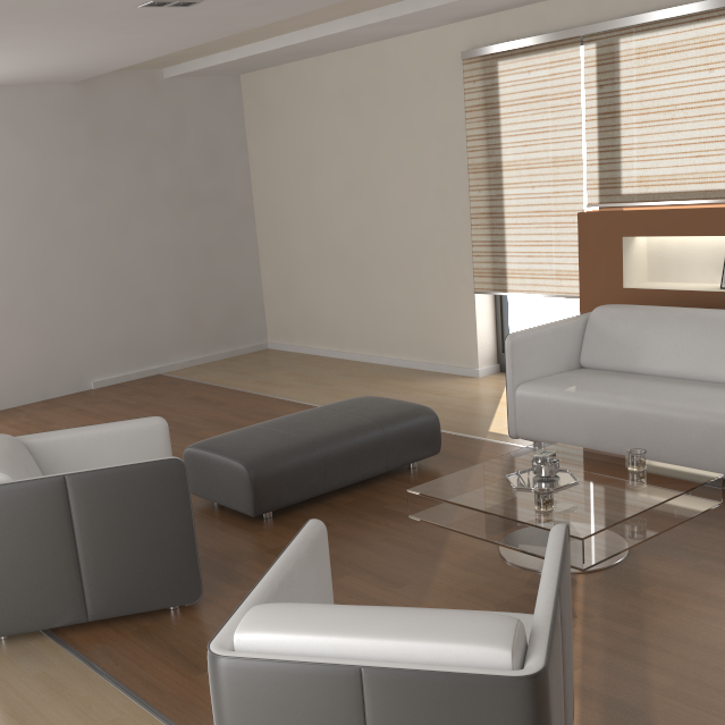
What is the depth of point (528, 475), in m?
4.240
